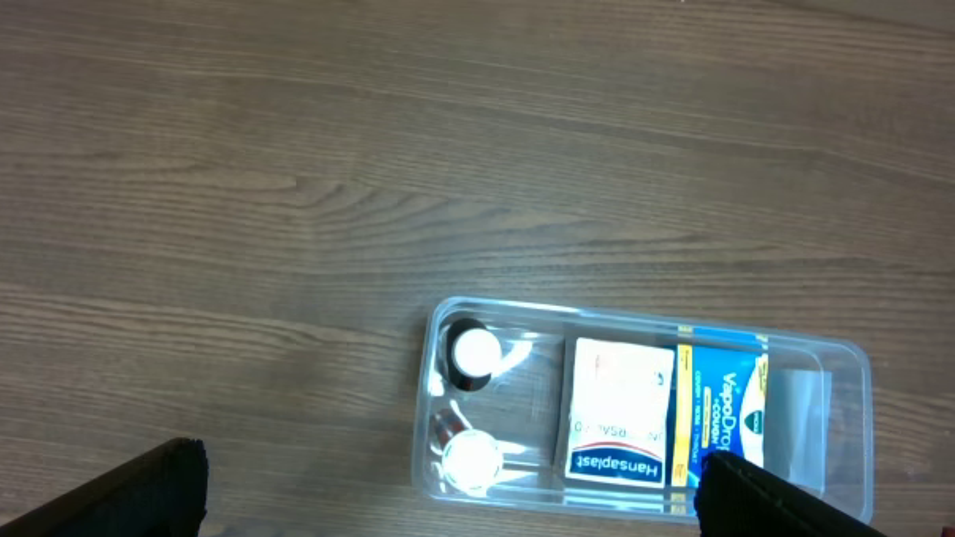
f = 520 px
<question>Estimate the left/right move needed to align the gripper with the white cap @ (477, 346).</question>
<answer>Right: 0.017 m.</answer>
<question>how much further does the gripper need to advance to be level with the white cap @ (477, 346)</question>
<answer>Approx. 0.200 m.</answer>
